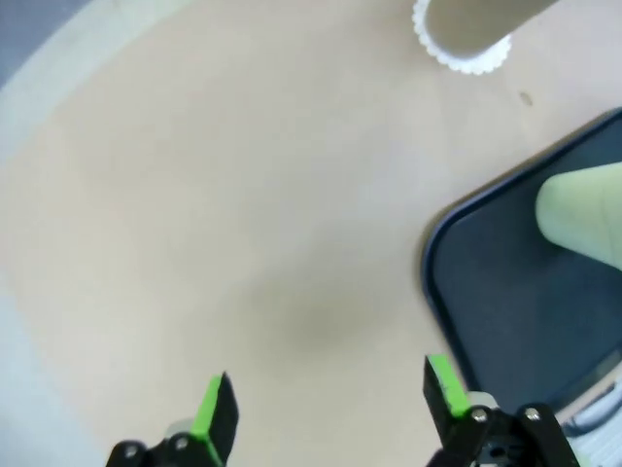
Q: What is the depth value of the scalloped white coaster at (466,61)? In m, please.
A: 0.267 m
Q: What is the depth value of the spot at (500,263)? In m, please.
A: 0.286 m
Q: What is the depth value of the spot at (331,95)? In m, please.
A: 0.280 m
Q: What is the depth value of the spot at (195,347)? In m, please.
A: 0.315 m
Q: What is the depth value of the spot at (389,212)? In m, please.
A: 0.289 m
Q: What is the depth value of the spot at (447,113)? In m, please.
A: 0.275 m
